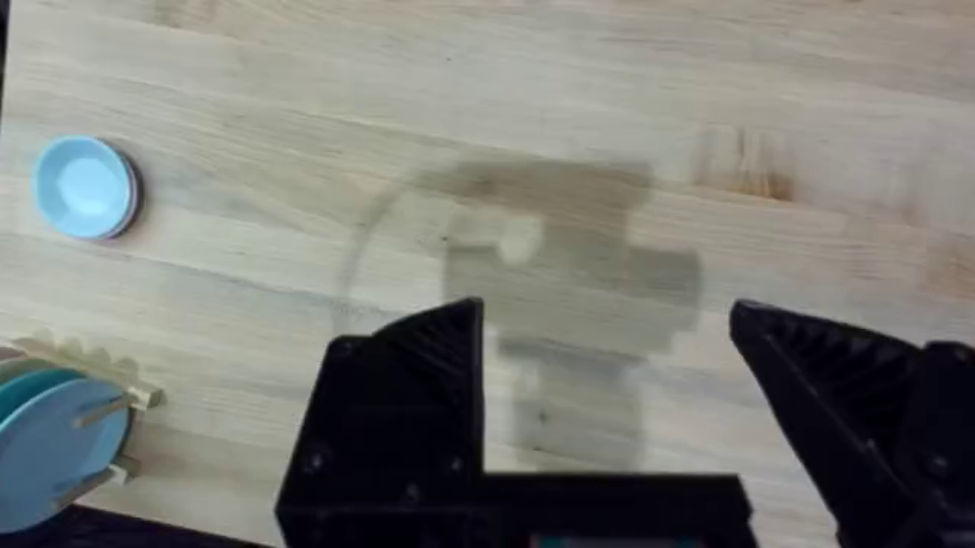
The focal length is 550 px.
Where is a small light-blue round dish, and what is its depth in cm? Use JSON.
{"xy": [86, 187], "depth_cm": 45.3}
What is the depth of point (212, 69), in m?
0.443
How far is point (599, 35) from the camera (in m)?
0.417
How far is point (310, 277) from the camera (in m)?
0.451
